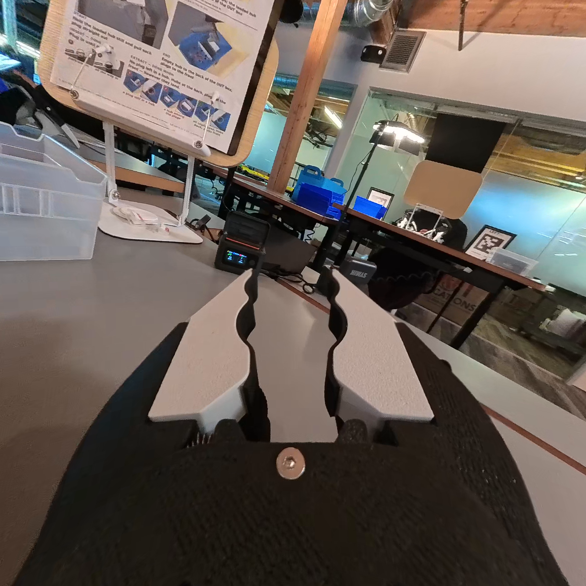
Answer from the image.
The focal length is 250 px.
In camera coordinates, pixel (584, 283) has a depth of 266 centimeters.
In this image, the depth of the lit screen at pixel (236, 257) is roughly 40 centimeters.
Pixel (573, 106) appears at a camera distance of 247 centimeters.
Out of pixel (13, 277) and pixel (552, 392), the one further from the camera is pixel (552, 392).
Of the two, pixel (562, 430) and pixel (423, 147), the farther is pixel (423, 147).
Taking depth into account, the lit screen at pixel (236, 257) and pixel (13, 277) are 24 centimeters apart.
